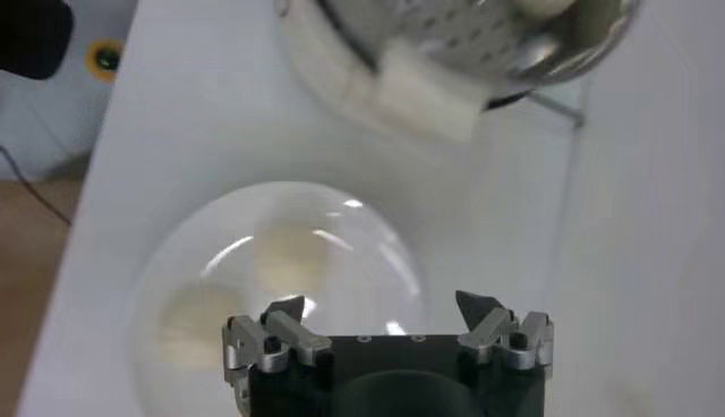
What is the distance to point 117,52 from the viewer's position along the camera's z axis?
2.553 ft

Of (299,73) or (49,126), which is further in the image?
(49,126)

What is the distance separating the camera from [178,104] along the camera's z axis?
37.7cm

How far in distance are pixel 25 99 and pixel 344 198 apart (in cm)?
76.9

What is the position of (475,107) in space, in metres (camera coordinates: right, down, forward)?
(0.078, -0.077, 0.265)

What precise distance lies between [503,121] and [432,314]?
0.28m

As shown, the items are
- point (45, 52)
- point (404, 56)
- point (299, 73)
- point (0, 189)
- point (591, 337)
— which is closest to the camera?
point (404, 56)

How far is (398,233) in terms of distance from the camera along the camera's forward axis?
45.2cm

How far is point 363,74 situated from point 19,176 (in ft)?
2.88

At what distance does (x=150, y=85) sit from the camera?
14.51 inches

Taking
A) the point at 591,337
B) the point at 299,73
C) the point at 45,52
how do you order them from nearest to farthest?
the point at 299,73 → the point at 591,337 → the point at 45,52

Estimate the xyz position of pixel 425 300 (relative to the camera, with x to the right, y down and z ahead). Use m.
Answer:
(0.075, 0.107, 0.470)

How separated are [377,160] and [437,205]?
0.324 ft

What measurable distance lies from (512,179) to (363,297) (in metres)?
0.27

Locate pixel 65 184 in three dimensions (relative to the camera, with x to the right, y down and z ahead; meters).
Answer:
(-0.750, -0.078, 0.922)

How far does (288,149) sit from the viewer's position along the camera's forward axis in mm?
416

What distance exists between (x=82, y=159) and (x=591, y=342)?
1.01 metres

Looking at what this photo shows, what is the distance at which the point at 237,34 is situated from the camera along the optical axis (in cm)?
39.7

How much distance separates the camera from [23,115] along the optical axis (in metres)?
0.75

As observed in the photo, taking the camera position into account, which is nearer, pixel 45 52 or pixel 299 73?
pixel 299 73

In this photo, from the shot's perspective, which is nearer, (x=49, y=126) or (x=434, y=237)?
(x=434, y=237)

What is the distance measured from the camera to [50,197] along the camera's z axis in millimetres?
915

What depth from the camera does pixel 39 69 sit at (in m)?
0.73
